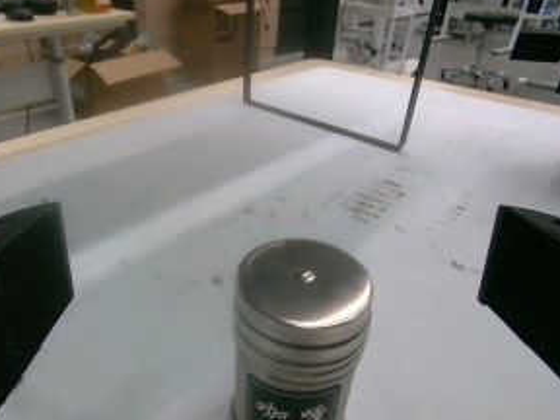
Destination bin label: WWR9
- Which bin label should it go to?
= It should go to the bin labelled WWR9.
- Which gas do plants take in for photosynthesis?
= Carbon dioxide
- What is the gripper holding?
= The gripper isn't holding anything; its jaws are open.
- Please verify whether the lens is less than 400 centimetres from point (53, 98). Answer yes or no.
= Yes.
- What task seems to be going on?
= Reaching for a metal canister
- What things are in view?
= There is a metal canister with a dark label, a thin dark frame, a white tabletop, cardboard boxes, a wheeled chair and two black gripper jaws.
